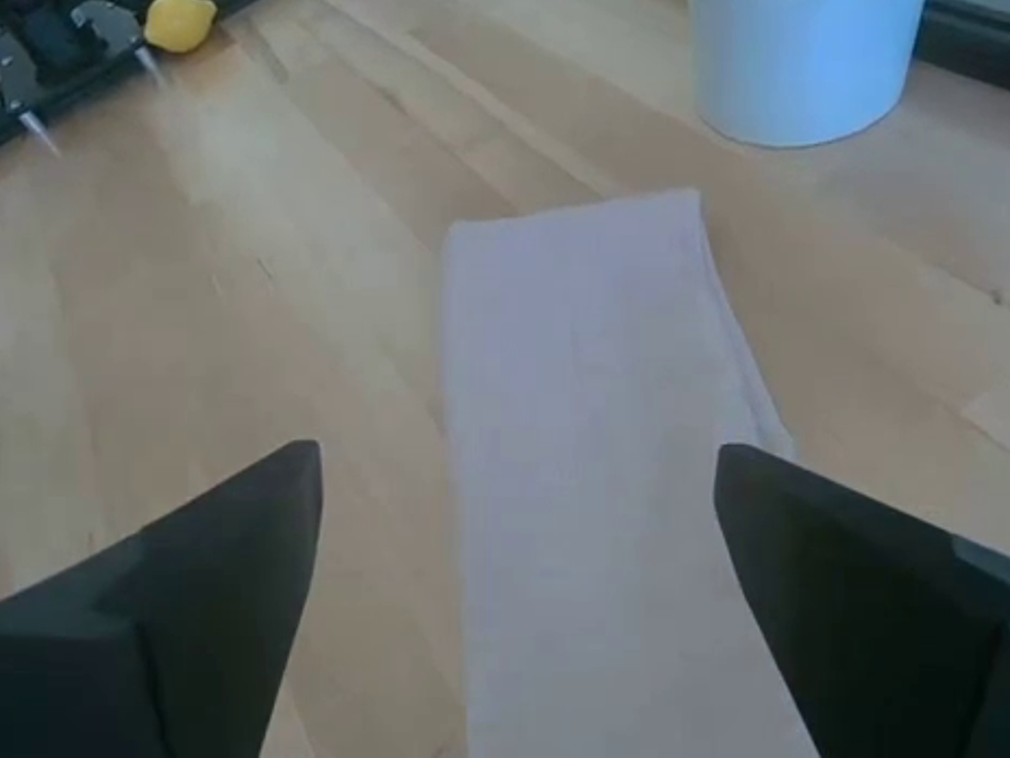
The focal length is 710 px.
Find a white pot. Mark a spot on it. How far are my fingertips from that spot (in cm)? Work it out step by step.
Where the fingertips would meet: pixel (541, 486), depth ≈ 10.9 cm
White pot: pixel (804, 51), depth ≈ 28.6 cm
Forward = object depth - fingertip depth = 28.6 - 10.9 = 17.7 cm
Right of the fingertips ≈ 12.4 cm
Down from the fingertips ≈ -14.6 cm
Total distance = sqrt(forward^2 + right^2 + down^2) = sqrt(17.7^2 + 12.4^2 + (-14.6)^2) = 26.1 cm
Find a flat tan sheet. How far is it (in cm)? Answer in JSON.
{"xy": [586, 410], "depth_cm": 26.0}
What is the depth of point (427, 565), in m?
0.249
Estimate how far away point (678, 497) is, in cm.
23.1
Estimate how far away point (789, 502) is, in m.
0.086
